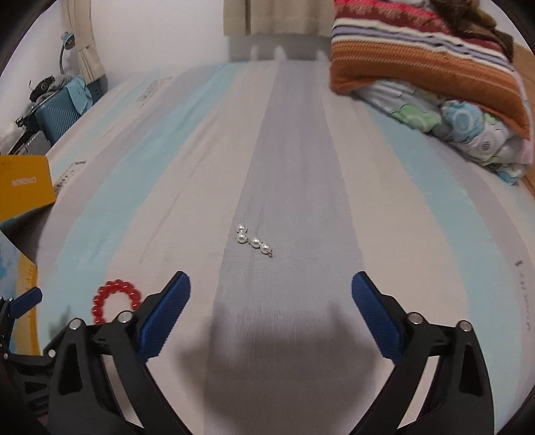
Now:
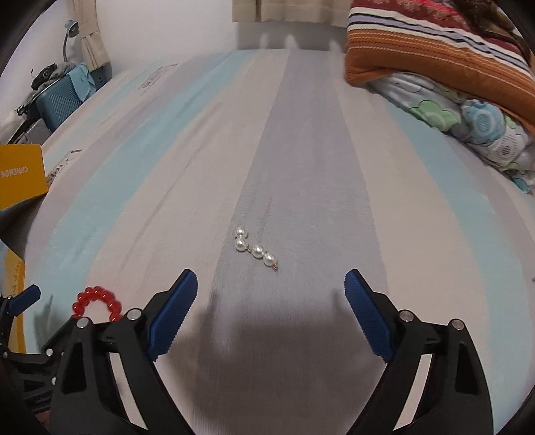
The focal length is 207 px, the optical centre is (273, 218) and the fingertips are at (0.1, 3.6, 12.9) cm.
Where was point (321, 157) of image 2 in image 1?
[308, 164]
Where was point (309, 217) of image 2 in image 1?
[298, 214]
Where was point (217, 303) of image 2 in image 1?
[223, 287]
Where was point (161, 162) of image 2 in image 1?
[167, 172]
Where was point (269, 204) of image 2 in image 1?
[264, 205]
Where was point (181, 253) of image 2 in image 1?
[191, 249]
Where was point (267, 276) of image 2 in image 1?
[265, 262]
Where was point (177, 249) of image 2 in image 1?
[187, 246]
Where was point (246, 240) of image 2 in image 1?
[246, 234]
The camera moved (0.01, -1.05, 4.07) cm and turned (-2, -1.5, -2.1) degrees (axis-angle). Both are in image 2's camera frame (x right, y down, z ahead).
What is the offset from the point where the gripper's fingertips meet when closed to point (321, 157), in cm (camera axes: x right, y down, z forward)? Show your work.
In image 1: (308, 164)
Lens distortion: small
With the camera's turn undone = (308, 164) rotated by (2, 1.5, 2.1) degrees = (316, 157)
Parallax in x = 316 - 321 = -5 px, too small to triangulate
Depth ≈ 26.5 cm
Right of the camera ≈ 6.5 cm
Down from the camera ≈ -8.2 cm
Offset = (right, down, depth) - fingertips = (6.5, -8.2, 26.5) - (0.1, 3.6, 12.9) = (6.4, -11.8, 13.6) cm
If I closed now, would that point be between the fingertips? no
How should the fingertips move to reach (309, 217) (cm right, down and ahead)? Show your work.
In image 1: (298, 214)
Lens distortion: small
With the camera's turn undone = (298, 214) rotated by (2, 1.5, 2.1) degrees = (304, 208)
Parallax in y = 208 - 217 = -9 px, too small to triangulate
Depth ≈ 20.0 cm
Right of the camera = (x - centre x) · depth / focal length = (309 - 273) · 20.0 / 207 = 3.5 cm
Down from the camera = (y - centre y) · depth / focal length = (217 - 218) · 20.0 / 207 = -0.1 cm
Offset = (right, down, depth) - fingertips = (3.5, -0.1, 20.0) - (0.1, 3.6, 12.9) = (3.4, -3.7, 7.1) cm
If I closed now, would that point be between the fingertips? no
